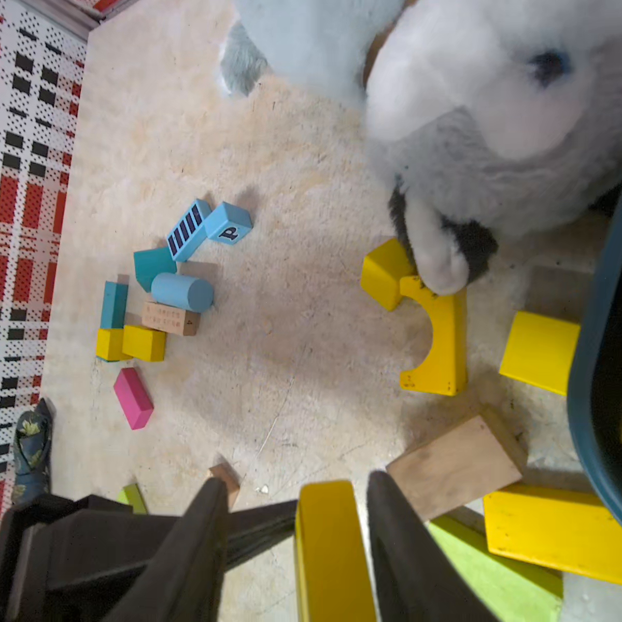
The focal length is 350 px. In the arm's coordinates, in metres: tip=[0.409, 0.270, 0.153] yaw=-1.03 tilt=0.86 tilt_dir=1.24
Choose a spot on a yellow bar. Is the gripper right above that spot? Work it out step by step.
Yellow bar: pixel (550, 527)
Where the gripper would land: (421, 439)
Gap right in the picture: about 0.050 m
Gap up in the picture: about -0.033 m
Picture right, in the arm's axes = (cos(yaw), sin(yaw)) = (cos(-1.03), sin(-1.03)) = (0.515, -0.857)
Picture up, in the arm's axes = (-sin(yaw), cos(yaw)) = (0.857, 0.515)
Move = gap right * picture right + gap up * picture up = 0.050 * (0.515, -0.857) + (-0.033) * (0.857, 0.515) = (-0.003, -0.060) m
Target = tip + move = (0.409, 0.270) + (-0.003, -0.060) = (0.406, 0.210) m
Distance to move = sqrt((-0.003)^2 + (-0.060)^2) = 0.060 m
Lined up (within 0.02 m)? 0.060 >= 0.02, so no
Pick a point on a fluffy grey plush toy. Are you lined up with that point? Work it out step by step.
Fluffy grey plush toy: pixel (509, 98)
Where the gripper would land: (421, 439)
Gap right in the picture: about 0.054 m
Gap up in the picture: about 0.119 m
Picture right, in the arm's axes = (cos(yaw), sin(yaw)) = (cos(-1.03), sin(-1.03)) = (0.515, -0.857)
Picture up, in the arm's axes = (-sin(yaw), cos(yaw)) = (0.857, 0.515)
Move = gap right * picture right + gap up * picture up = 0.054 * (0.515, -0.857) + 0.119 * (0.857, 0.515) = (0.130, 0.015) m
Target = tip + move = (0.409, 0.270) + (0.130, 0.015) = (0.539, 0.285) m
Distance to move = sqrt(0.130^2 + 0.015^2) = 0.131 m
Lined up (within 0.02 m)? 0.131 >= 0.02, so no
